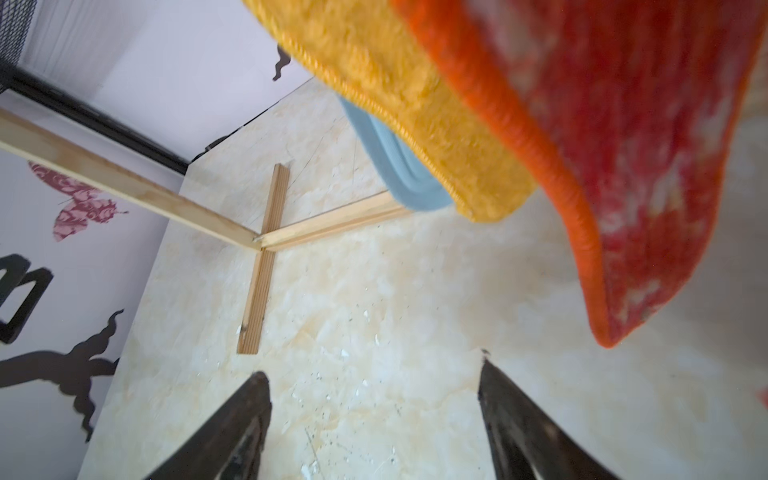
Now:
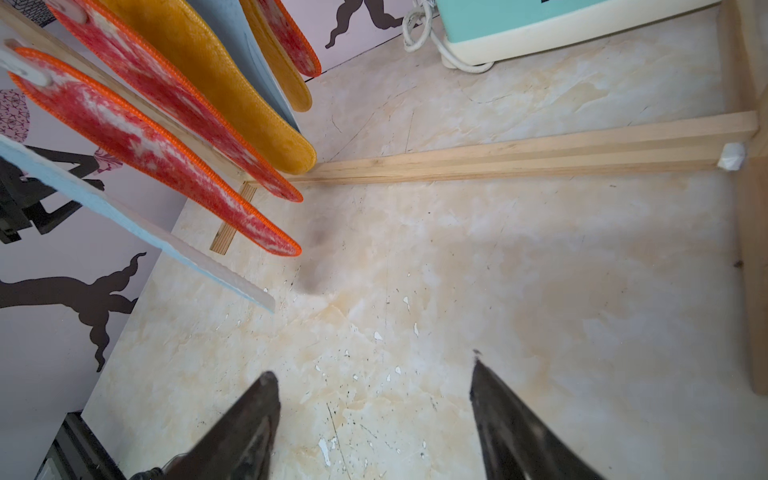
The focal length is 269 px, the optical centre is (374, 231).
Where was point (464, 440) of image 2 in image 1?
[427, 438]
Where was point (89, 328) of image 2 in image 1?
[72, 398]
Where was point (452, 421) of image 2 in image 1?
[415, 422]
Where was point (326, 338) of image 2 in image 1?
[299, 364]
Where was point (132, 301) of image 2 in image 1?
[114, 362]
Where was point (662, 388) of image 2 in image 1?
[580, 355]
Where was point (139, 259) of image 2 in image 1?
[117, 318]
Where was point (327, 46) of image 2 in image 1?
[274, 78]
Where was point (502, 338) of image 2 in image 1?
[450, 334]
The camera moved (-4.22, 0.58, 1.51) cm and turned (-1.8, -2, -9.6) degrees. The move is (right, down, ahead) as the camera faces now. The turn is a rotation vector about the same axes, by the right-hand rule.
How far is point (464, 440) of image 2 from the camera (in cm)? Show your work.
Same point in image 1: (427, 438)
Lens distortion: small, but non-square pixels can throw off triangulation
Estimated depth ≈ 19.5 cm
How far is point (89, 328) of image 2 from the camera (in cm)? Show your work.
Same point in image 1: (72, 398)
Lens distortion: small, but non-square pixels can throw off triangulation
Estimated depth ≈ 59.2 cm
